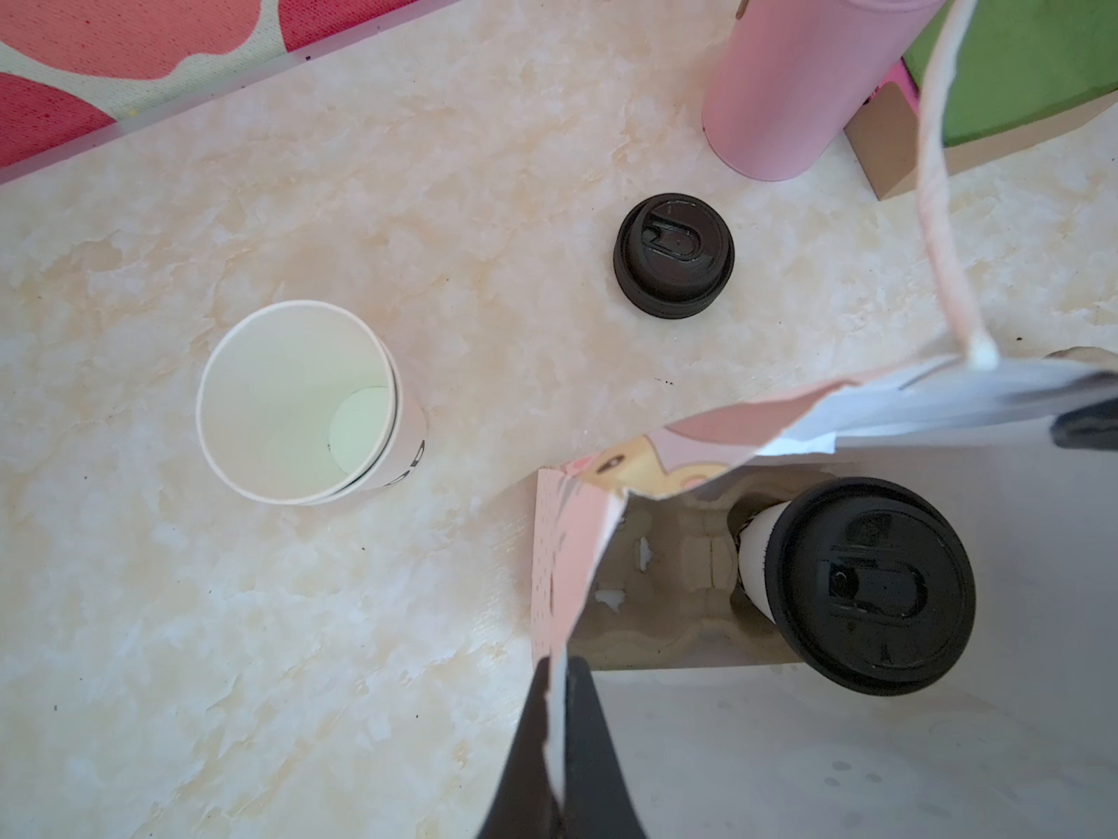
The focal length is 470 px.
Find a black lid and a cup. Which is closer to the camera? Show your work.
Black lid: pixel (676, 242), depth ≈ 34.3 cm
Cup: pixel (312, 421), depth ≈ 29.3 cm
Compare the depths: 29.3 < 34.3
Answer: cup
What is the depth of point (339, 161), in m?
0.374
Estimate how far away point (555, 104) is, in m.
0.389
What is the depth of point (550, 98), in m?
0.390
